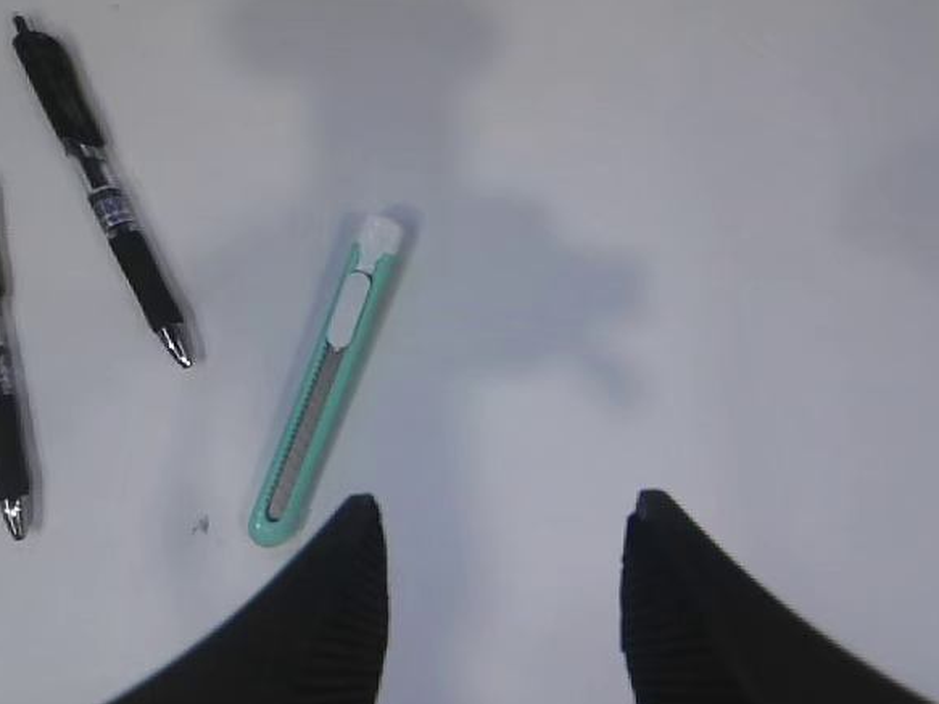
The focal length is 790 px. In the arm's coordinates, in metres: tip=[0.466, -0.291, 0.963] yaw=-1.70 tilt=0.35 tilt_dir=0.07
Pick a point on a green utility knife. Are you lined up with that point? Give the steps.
Green utility knife: pixel (335, 363)
Where the gripper would land: (526, 378)
Gap right in the image ≈ -0.069 m
Gap up in the image ≈ 0.006 m
Image right, in the arm's axes = (cos(yaw), sin(yaw)) = (cos(-1.70), sin(-1.70)) = (-0.129, -0.992)
Image up, in the arm's axes = (-sin(yaw), cos(yaw)) = (0.992, -0.129)
Move = gap right * image right + gap up * image up = -0.069 * (-0.129, -0.992) + 0.006 * (0.992, -0.129) = (0.015, 0.068) m
Goal = tip + move = (0.466, -0.291) + (0.015, 0.068) = (0.481, -0.223) m
Distance to move = sqrt(0.015^2 + 0.068^2) = 0.070 m
Lined up (within 0.02 m)? 0.070 >= 0.02, so no
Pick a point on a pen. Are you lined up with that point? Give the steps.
Pen: pixel (45, 62)
Where the gripper would land: (526, 378)
Gap right in the image ≈ -0.179 m
Gap up in the image ≈ 0.117 m
Image right, in the arm's axes = (cos(yaw), sin(yaw)) = (cos(-1.70), sin(-1.70)) = (-0.129, -0.992)
Image up, in the arm's axes = (-sin(yaw), cos(yaw)) = (0.992, -0.129)
Move = gap right * image right + gap up * image up = -0.179 * (-0.129, -0.992) + 0.117 * (0.992, -0.129) = (0.139, 0.162) m
Goal = tip + move = (0.466, -0.291) + (0.139, 0.162) = (0.605, -0.129) m
Distance to move = sqrt(0.139^2 + 0.162^2) = 0.213 m
Lined up (within 0.02 m)? 0.213 >= 0.02, so no
